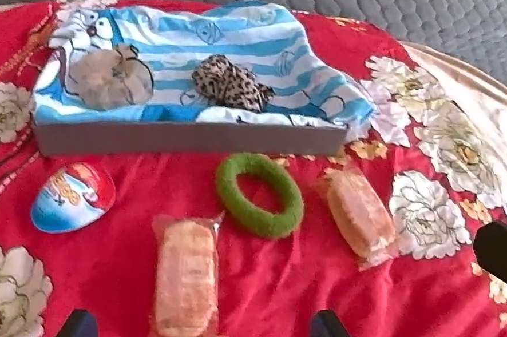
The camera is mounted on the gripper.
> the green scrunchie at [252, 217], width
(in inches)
~3.2 in
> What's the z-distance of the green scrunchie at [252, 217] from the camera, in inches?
~10.6 in
